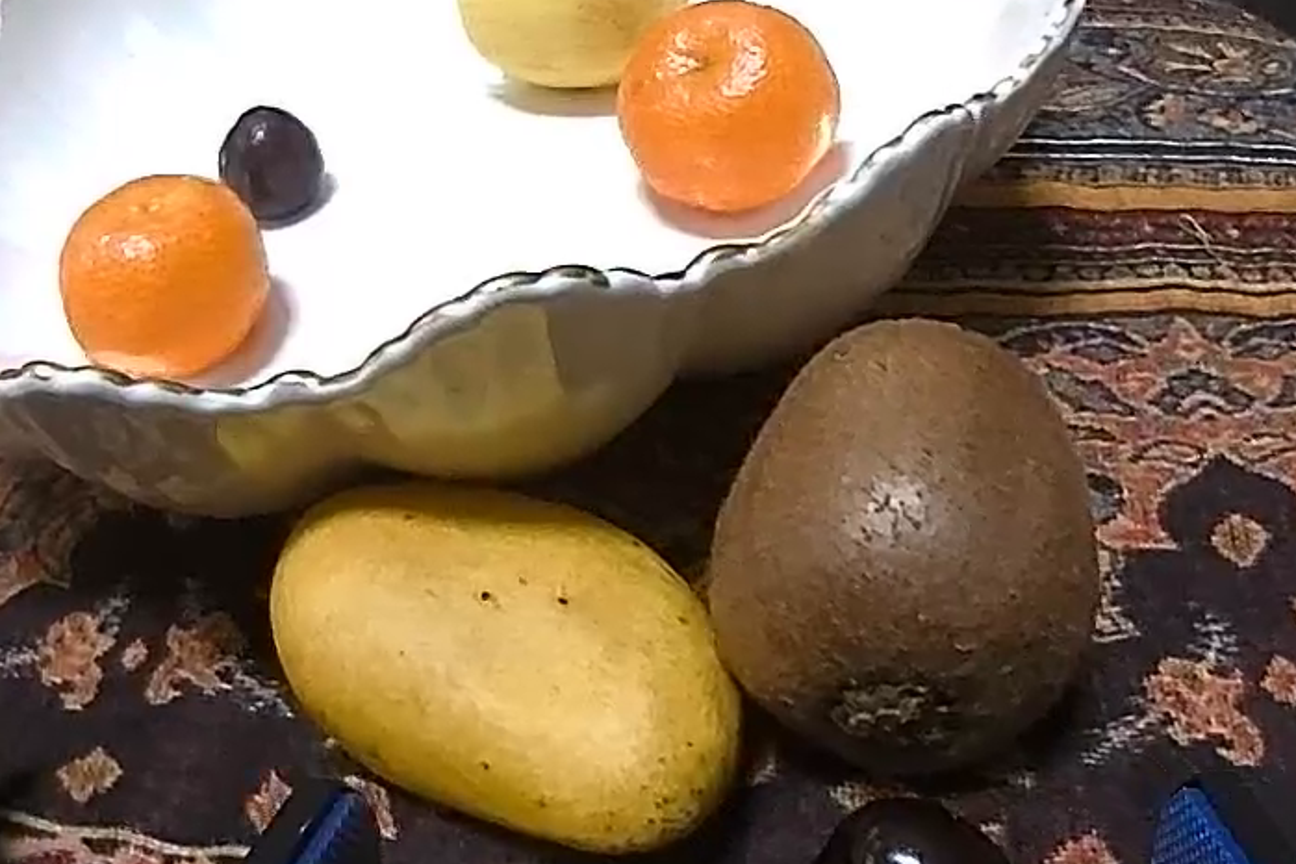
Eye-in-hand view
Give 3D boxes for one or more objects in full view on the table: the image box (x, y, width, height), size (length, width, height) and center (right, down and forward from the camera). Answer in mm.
1. brown kiwi: [708, 319, 390, 456]; [46, 46, 51]; [33, 22, 151] mm
2. yellow mango: [269, 484, 473, 369]; [68, 41, 32]; [-19, 36, 158] mm

